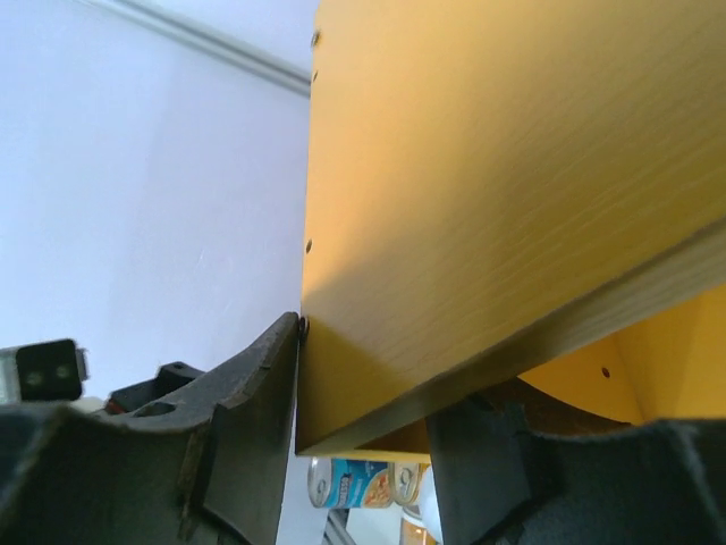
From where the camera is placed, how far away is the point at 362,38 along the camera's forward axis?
0.528ft

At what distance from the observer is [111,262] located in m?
0.652

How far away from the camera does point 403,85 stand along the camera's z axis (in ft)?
0.394

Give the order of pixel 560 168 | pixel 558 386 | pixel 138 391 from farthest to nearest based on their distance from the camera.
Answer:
1. pixel 138 391
2. pixel 558 386
3. pixel 560 168

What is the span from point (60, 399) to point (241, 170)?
0.510 m

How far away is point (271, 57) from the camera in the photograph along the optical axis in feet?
2.322

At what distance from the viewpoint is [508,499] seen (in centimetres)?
6.5

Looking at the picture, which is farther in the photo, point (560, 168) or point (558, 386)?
point (558, 386)

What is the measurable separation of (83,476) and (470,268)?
0.061 meters

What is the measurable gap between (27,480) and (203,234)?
71.9cm

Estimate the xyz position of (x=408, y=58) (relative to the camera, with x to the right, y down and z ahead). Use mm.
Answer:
(12, -59, 121)

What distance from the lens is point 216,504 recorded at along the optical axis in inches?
2.61

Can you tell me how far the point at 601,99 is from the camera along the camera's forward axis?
0.061m

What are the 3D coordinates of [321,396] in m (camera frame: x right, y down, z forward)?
(-0.012, 0.032, 0.113)

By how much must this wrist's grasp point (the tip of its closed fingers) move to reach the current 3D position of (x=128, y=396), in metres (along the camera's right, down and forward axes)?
(-0.162, 0.069, 0.152)

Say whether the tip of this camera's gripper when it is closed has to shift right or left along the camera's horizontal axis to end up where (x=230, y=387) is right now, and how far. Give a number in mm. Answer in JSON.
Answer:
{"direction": "left", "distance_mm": 25}

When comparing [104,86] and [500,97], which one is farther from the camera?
[104,86]

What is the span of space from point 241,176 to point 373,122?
0.644m

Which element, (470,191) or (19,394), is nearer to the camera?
(470,191)

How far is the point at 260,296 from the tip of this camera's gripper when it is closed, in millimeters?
629

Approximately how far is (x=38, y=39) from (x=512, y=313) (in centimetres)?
78.6

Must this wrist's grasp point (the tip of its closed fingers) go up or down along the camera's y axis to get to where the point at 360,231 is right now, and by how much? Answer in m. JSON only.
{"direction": "up", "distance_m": 0.028}

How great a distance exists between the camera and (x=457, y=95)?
0.094 meters

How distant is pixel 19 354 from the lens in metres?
0.268

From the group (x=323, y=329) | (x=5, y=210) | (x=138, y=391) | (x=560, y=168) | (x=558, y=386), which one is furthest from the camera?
(x=5, y=210)

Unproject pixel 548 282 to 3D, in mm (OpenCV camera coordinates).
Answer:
(26, 1, 62)

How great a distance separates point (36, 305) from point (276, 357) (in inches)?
26.33
